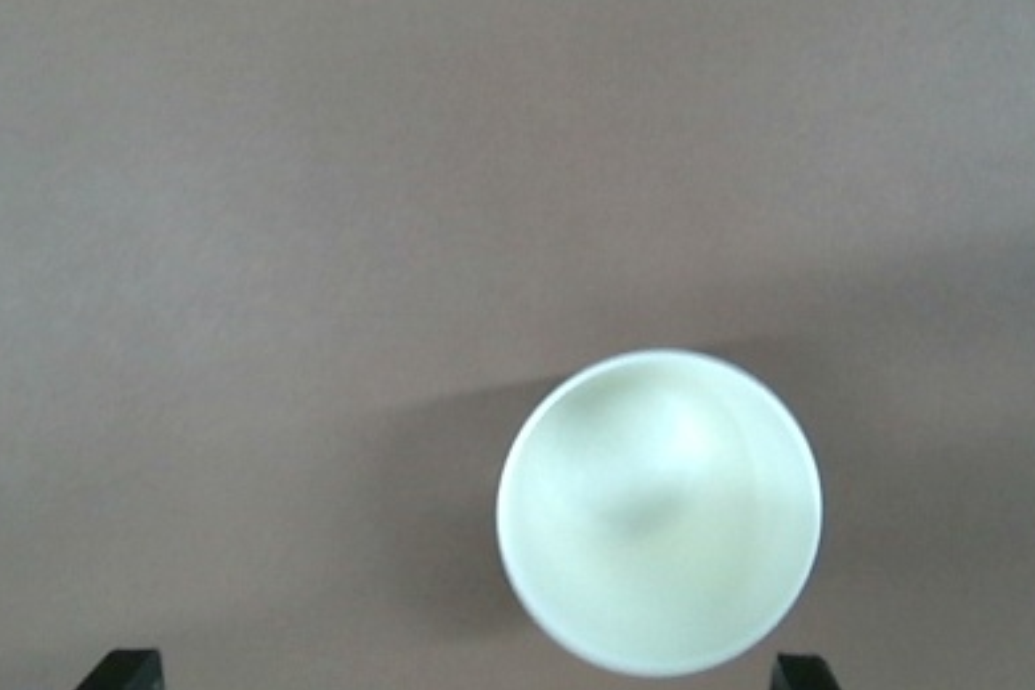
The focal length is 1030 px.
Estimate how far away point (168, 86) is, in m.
0.32
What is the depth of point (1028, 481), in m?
0.33
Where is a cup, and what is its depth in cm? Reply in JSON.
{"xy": [662, 508], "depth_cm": 32.5}
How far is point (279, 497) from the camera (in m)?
0.32
